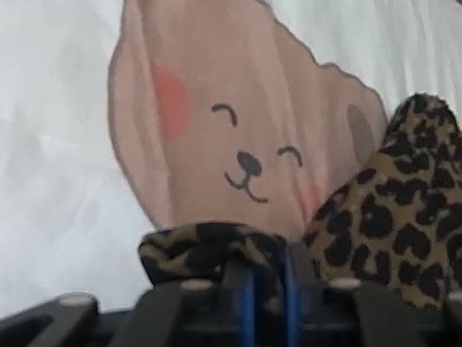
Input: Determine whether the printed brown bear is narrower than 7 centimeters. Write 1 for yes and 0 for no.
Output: 0
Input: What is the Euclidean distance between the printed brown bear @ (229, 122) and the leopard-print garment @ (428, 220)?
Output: 11.5 centimeters
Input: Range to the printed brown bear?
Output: 26.4 centimeters
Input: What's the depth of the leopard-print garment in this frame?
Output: 27.9 centimeters
